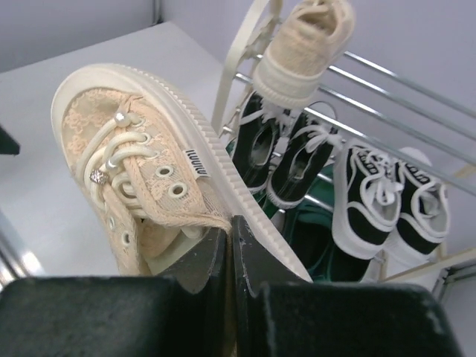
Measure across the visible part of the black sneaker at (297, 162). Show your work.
Physical size ≈ 6.2 cm
Endpoints: (283, 155), (318, 173)
Size in pixels = √((318 - 283)² + (173 - 155)²) = 39 px
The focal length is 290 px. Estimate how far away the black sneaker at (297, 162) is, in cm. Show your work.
Depth = focal length × physical size / size in pixels = 290 × 6.2 / 39 = 46.1 cm
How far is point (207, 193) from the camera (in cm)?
14.8
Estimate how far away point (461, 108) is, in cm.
45.5
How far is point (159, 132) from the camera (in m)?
0.169
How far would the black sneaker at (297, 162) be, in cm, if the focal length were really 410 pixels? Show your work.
Depth = focal length × physical size / size in pixels = 410 × 6.2 / 39 = 65.2 cm
